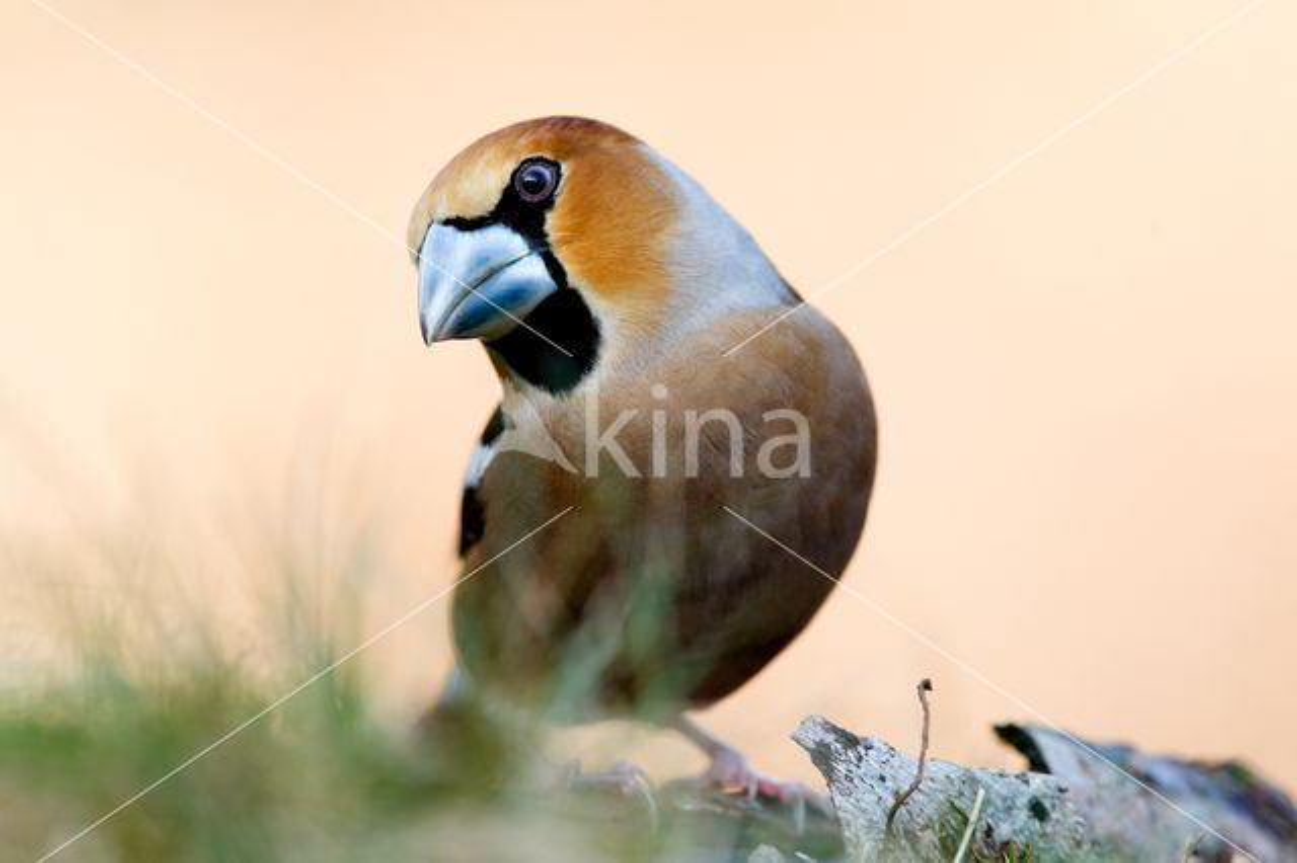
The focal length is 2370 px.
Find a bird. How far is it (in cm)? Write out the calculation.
Pixel: (633, 438)
Edge pixels: (566, 116), (718, 785)
Apparent span = √((718 − 566)² + (785 − 116)²) = 686 px
Actual span ≈ 9.5 cm
Distance = focal length × actual span / apparent span = 2370 × 9.5 / 686 = 32.8 cm
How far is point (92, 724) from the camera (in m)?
0.20
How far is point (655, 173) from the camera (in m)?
0.35
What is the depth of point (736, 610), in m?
0.32
